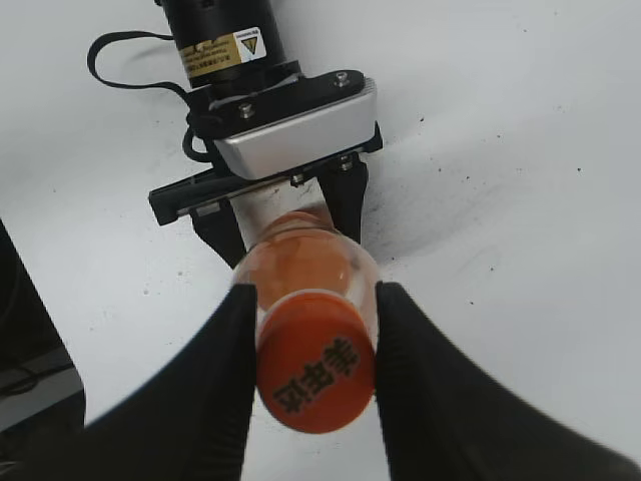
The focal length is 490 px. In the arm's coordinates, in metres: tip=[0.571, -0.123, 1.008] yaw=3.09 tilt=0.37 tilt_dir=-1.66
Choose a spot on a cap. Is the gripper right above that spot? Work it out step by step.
Cap: pixel (317, 373)
Going straight down, the gripper lands at: (318, 325)
Offset right in the image ≈ -0.001 m
Offset up in the image ≈ -0.006 m
Image right, in the arm's axes = (cos(yaw), sin(yaw)) = (cos(3.09), sin(3.09)) = (-0.999, 0.052)
Image up, in the arm's axes = (-sin(yaw), cos(yaw)) = (-0.052, -0.999)
Move = offset right · image right + offset up · image up = -0.001 · (-0.999, 0.052) + (-0.006) · (-0.052, -0.999) = (0.001, 0.006) m
New position = tip + move = (0.571, -0.123) + (0.001, 0.006) = (0.572, -0.117) m
Distance to move = √(0.001² + 0.006²) = 0.006 m
Lined up (within 0.02 m)? 0.006 < 0.02, so yes
